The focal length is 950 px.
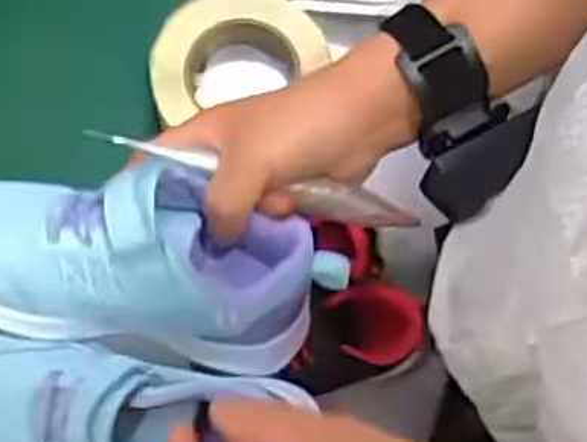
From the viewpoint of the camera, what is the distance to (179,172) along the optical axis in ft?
1.439

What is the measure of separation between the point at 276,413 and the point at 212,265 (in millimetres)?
117

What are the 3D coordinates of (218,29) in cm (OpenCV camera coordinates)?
(-5.4, -13.8, 67.5)

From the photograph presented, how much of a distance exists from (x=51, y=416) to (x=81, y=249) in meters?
0.072

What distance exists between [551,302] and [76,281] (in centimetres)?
21.1

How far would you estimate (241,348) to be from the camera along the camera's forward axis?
0.445 meters

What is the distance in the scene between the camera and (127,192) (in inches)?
15.90

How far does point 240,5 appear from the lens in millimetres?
677

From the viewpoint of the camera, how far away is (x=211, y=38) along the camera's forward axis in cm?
67.7

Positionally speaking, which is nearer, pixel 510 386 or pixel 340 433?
pixel 340 433

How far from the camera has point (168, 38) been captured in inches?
26.21

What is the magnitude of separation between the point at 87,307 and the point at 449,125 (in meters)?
0.189

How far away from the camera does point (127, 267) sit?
41.7cm

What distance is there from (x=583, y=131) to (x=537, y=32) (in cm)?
16.4

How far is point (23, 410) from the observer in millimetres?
418

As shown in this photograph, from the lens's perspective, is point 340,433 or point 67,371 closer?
point 340,433

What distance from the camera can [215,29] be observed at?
0.673 meters

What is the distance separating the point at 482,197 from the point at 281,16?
27.7 cm

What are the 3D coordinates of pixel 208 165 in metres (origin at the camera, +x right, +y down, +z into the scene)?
(-0.041, -0.027, 0.451)

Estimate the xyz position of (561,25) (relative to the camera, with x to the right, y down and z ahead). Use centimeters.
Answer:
(12.3, -9.0, 43.9)
